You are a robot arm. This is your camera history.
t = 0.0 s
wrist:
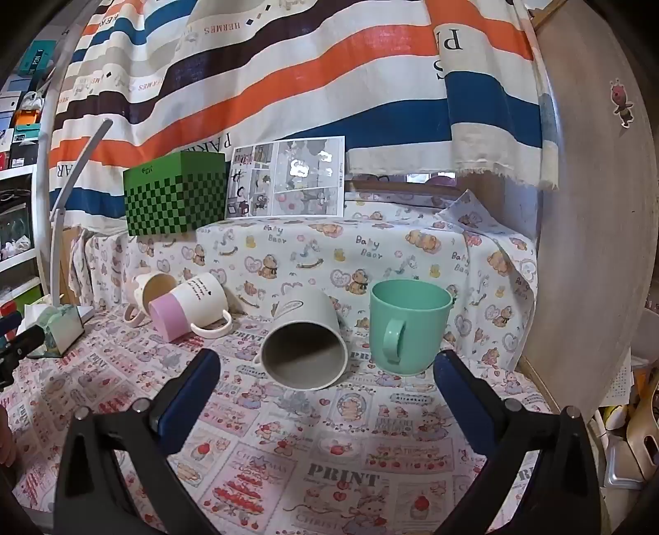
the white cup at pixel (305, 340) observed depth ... 32.3 cm
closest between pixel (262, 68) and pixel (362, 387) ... pixel (362, 387)
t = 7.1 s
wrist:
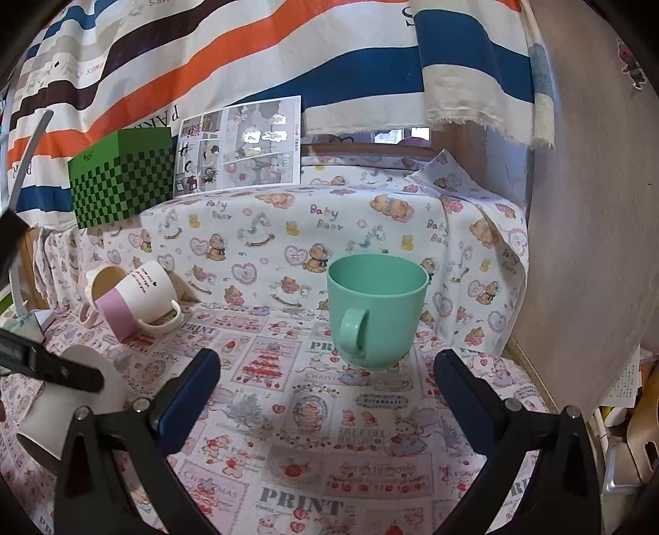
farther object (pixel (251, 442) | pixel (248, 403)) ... pixel (248, 403)
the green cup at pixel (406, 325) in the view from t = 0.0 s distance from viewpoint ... 22.8 cm
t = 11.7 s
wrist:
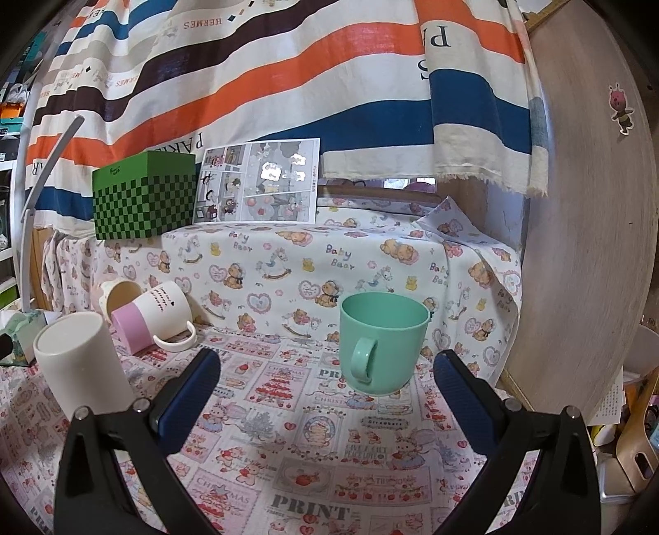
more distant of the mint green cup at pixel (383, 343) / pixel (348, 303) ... pixel (348, 303)
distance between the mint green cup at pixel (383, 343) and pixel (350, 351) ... 3.5 cm
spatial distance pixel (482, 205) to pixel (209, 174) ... 49.3 cm
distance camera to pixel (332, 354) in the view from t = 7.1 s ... 25.1 cm
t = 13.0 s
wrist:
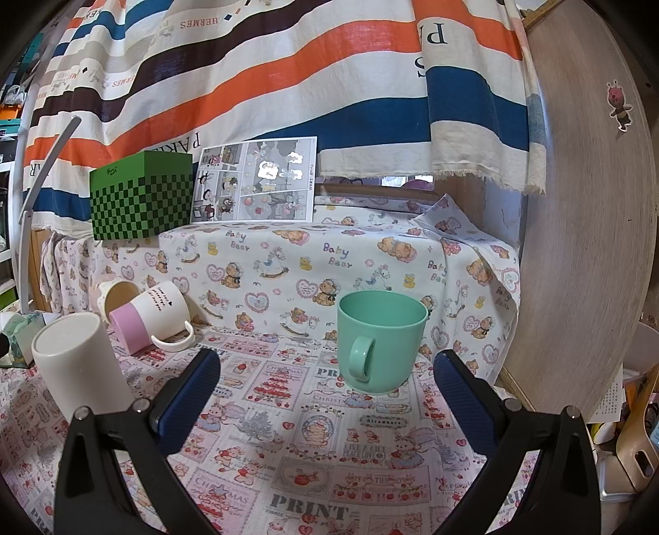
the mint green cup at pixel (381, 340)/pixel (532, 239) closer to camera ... the mint green cup at pixel (381, 340)
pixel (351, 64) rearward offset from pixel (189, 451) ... 10.3 cm
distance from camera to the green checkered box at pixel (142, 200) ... 28.2 cm
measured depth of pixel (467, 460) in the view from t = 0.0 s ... 14.3 cm
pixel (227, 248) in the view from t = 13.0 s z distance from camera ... 31.7 cm
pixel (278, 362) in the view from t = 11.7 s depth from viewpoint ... 29.2 cm
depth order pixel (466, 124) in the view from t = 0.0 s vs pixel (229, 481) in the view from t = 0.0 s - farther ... pixel (466, 124) in the view from t = 0.0 s
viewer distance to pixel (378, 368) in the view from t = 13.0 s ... 21.8 cm
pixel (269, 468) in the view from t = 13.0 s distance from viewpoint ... 15.0 cm
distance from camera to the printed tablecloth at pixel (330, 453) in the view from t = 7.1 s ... 15.0 cm
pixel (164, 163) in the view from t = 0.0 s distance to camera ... 31.2 cm
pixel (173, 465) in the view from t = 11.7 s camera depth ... 13.1 cm
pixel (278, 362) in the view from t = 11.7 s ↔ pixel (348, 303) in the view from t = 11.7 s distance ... 11.4 cm
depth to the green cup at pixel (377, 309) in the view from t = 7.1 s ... 18.7 cm
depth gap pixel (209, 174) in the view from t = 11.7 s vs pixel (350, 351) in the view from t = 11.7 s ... 17.3 cm
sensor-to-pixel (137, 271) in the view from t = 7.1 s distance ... 26.5 cm
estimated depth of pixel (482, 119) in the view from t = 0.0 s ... 18.4 cm
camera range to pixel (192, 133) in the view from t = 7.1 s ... 34.2 cm
